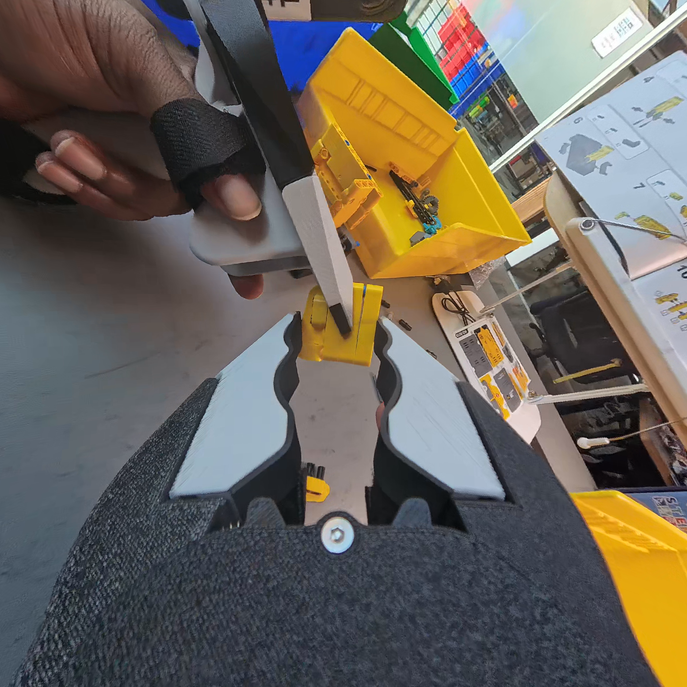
Depth of pixel (679, 377) from the viewer in cm? Number only.
25.2
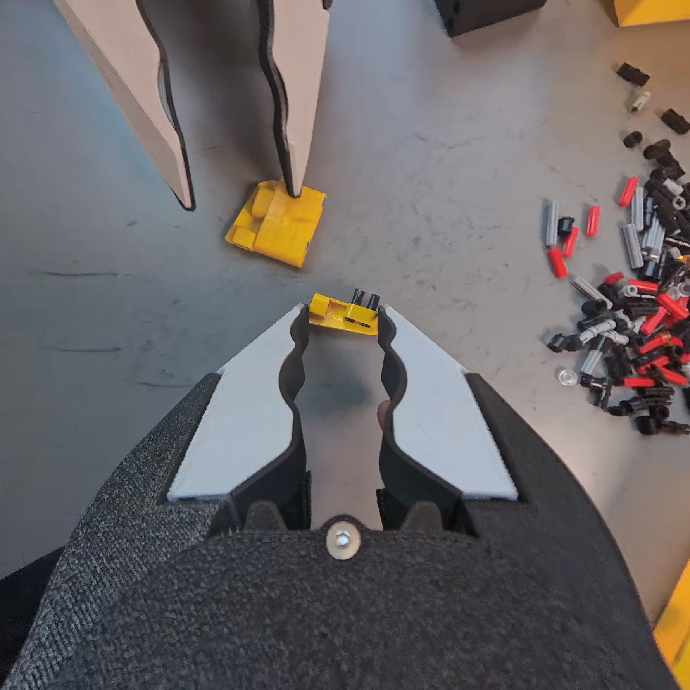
Depth of pixel (275, 314) from the viewer in cm? Number only.
15.8
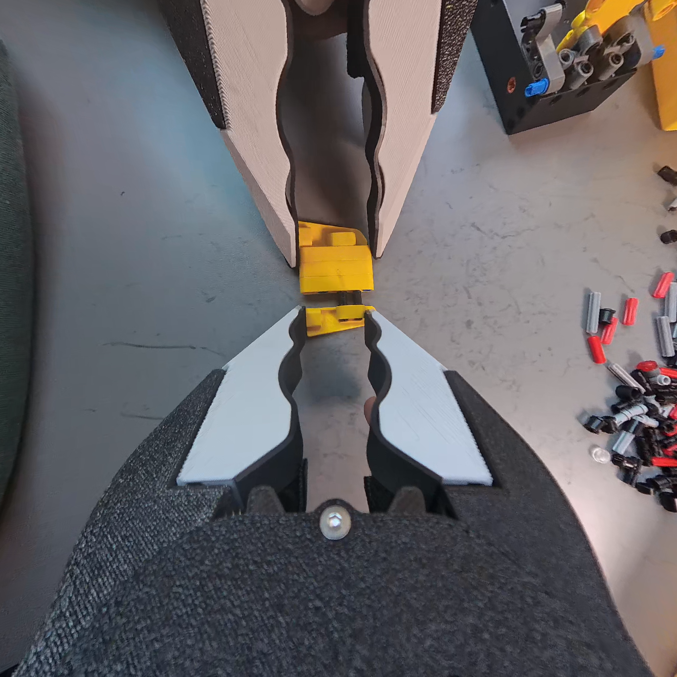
Depth of pixel (9, 245) from the viewer in cm? Number only.
14.2
